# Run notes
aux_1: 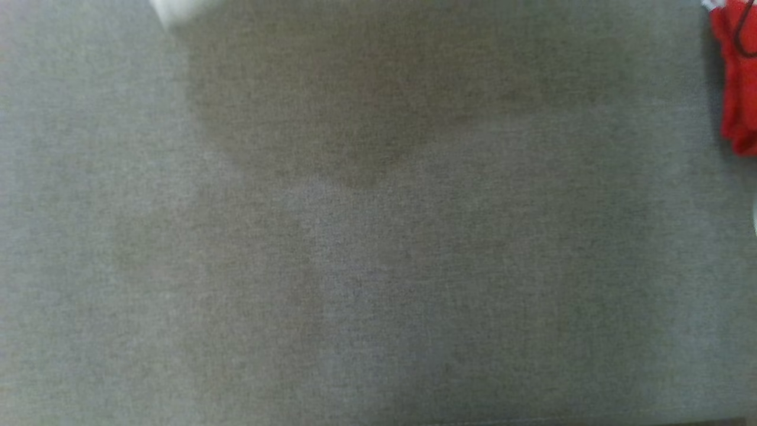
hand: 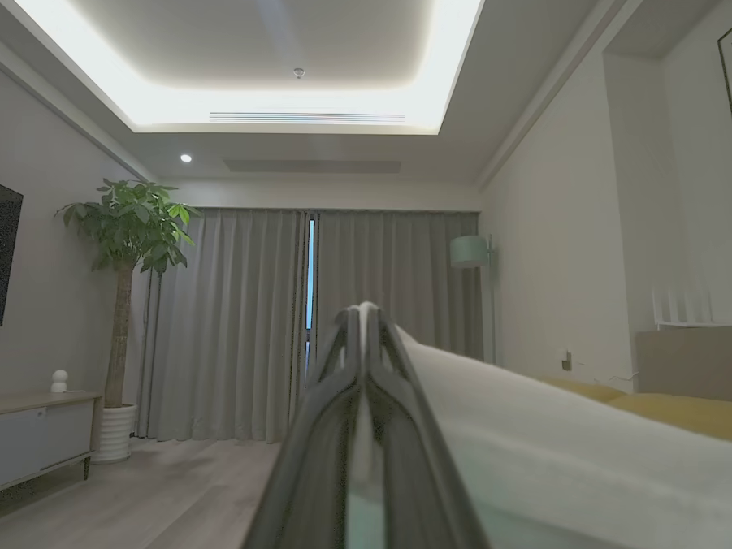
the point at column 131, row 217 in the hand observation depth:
260 cm
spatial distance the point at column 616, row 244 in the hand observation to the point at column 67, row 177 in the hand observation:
314 cm
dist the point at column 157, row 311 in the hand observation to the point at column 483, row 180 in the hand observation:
305 cm
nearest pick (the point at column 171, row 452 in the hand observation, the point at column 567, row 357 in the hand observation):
the point at column 567, row 357 in the hand observation
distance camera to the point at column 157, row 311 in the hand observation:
341 cm
